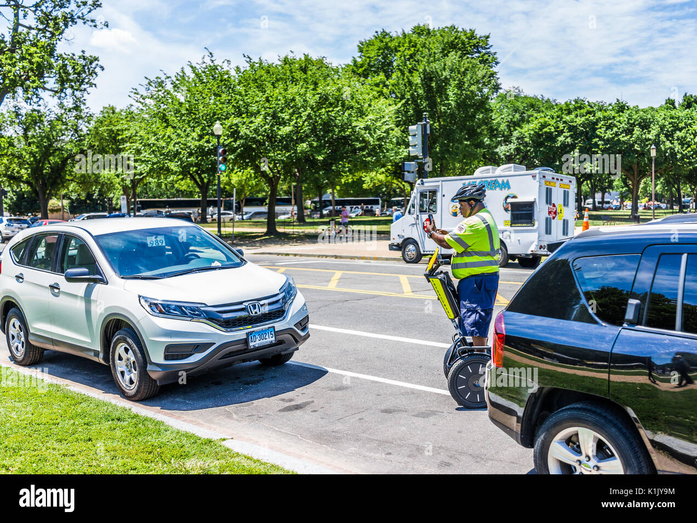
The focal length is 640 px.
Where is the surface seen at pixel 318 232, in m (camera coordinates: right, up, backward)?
(-1.91, 1.89, -41.06)

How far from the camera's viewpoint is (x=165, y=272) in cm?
669

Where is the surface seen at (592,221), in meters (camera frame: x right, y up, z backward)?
(18.53, 3.05, -48.23)

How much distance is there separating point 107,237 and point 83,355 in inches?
50.9

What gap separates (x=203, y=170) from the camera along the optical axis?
116 ft

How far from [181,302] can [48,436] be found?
1.66 meters

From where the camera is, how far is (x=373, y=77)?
43.9 m

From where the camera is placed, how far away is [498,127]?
1940 inches

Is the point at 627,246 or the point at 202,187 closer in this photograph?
the point at 627,246

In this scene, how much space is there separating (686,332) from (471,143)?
3493 centimetres

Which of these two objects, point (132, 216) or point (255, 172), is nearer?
point (132, 216)

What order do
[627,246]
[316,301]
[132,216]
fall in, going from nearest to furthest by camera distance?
[627,246]
[132,216]
[316,301]

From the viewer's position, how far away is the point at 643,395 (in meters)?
3.18

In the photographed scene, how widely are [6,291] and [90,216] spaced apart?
2286 cm

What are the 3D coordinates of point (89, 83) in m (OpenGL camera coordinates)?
(-14.50, 9.95, -35.50)

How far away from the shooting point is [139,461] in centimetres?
439

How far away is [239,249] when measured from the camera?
24.8ft

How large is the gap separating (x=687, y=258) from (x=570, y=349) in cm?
75

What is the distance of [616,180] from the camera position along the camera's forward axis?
78010 millimetres

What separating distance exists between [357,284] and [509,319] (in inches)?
438
